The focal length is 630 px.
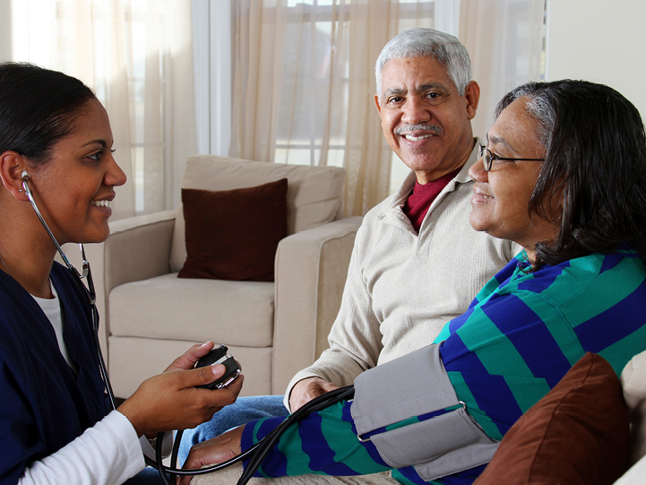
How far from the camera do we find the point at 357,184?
3.56 metres

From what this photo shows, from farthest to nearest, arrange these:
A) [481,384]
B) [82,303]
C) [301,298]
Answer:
1. [301,298]
2. [82,303]
3. [481,384]

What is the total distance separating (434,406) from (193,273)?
212 cm

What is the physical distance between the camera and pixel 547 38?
105 inches

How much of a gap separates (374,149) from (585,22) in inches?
51.0

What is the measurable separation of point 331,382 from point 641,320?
0.68m

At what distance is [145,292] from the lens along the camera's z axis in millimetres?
2493

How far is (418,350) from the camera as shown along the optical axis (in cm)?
86

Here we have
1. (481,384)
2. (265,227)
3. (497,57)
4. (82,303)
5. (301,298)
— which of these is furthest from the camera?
(497,57)

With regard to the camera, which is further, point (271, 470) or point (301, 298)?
point (301, 298)

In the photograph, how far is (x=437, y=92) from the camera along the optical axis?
60.6 inches

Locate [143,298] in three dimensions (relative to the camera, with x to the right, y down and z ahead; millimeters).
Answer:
(-707, 219, 2483)

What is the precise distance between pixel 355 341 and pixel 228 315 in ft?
3.43

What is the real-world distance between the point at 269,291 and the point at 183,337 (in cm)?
38

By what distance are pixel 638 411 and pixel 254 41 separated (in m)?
3.40

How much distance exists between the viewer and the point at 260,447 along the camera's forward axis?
2.89 ft

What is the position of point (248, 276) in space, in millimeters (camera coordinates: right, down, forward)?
(-321, 147, 2722)

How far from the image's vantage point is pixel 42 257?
1.02 m

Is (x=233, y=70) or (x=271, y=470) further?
(x=233, y=70)

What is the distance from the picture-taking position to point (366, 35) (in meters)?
3.50

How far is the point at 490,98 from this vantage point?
338 cm

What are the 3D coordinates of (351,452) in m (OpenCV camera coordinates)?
(0.04, 0.29, 0.86)

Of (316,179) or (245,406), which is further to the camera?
(316,179)
